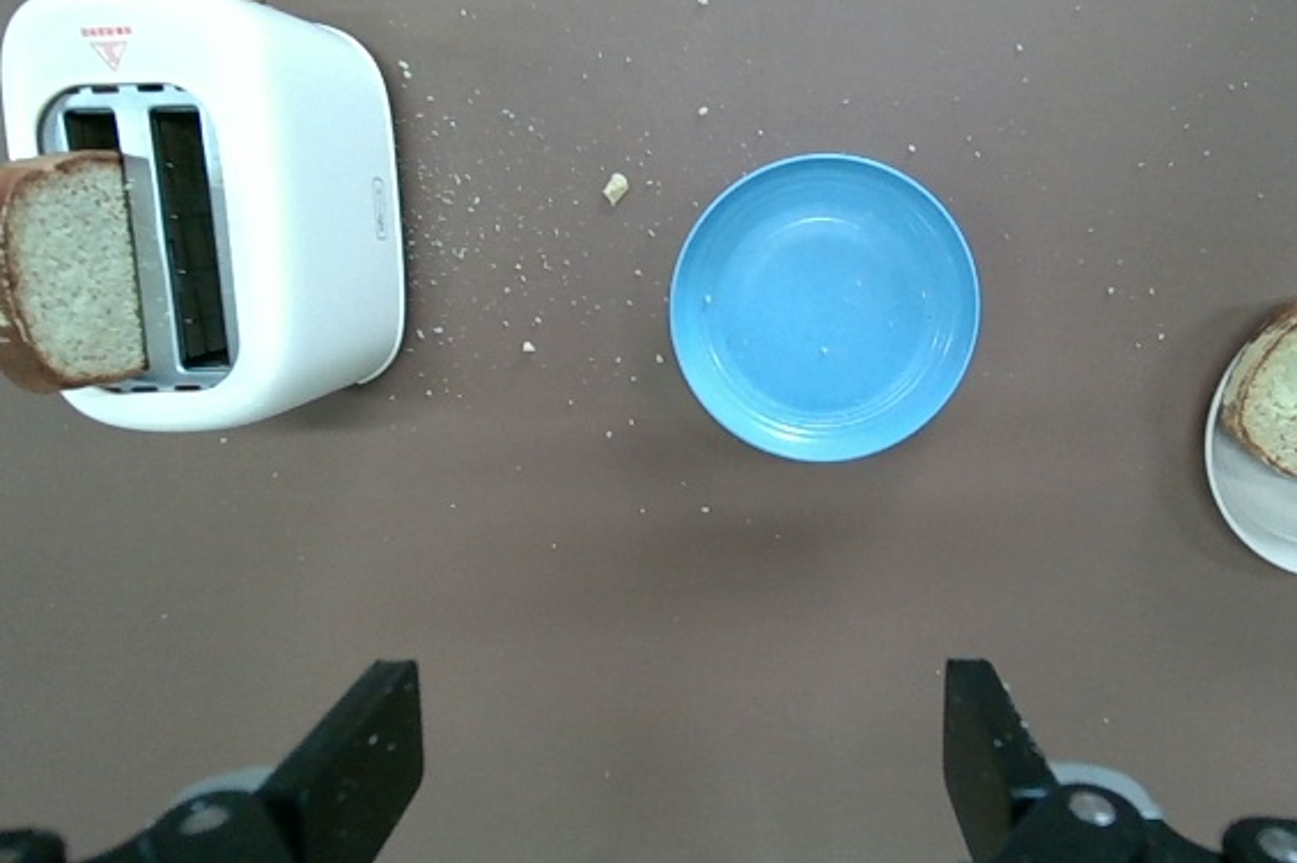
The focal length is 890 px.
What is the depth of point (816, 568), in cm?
62.0
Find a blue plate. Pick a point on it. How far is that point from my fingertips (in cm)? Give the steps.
Where the fingertips would meet: pixel (686, 678), depth: about 16.4 cm
Blue plate: pixel (822, 299), depth: about 58.5 cm
Forward = object depth - fingertip depth = 58.5 - 16.4 = 42.1 cm
Right of the fingertips: about 6.3 cm
Down from the fingertips: about -9.0 cm
Total distance = sqrt(forward^2 + right^2 + down^2) = sqrt(42.1^2 + 6.3^2 + (-9.0)^2) = 43.5 cm
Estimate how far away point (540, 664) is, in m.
0.64
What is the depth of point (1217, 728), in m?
0.63
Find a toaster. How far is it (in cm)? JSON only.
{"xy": [246, 120], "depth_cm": 42.5}
